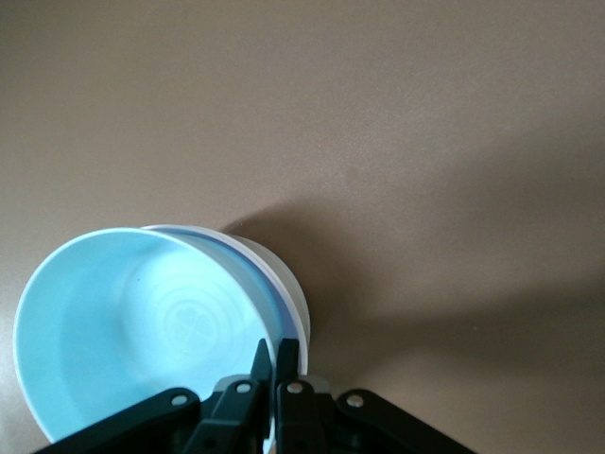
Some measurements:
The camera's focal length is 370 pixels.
Camera-to-spot at (287, 285) range? Measure in mm.
Answer: 171 mm
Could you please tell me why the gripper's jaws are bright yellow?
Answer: They're actually black.
checking depth order, pixel (403, 45) or pixel (391, 375) nearer the camera?
Answer: pixel (403, 45)
Find which of pixel (386, 35) and pixel (583, 77) lies farther from the camera.
Answer: pixel (386, 35)
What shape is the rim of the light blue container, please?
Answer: Round.
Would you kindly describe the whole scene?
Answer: A light blue container and a whitish one sit close together, one overlapping the other, at the lower left on a plain brownish-grey surface. A dark gripper reaches in from the bottom edge, with its tips at the containers' rims. Soft shadows stretch across the surface to the right.
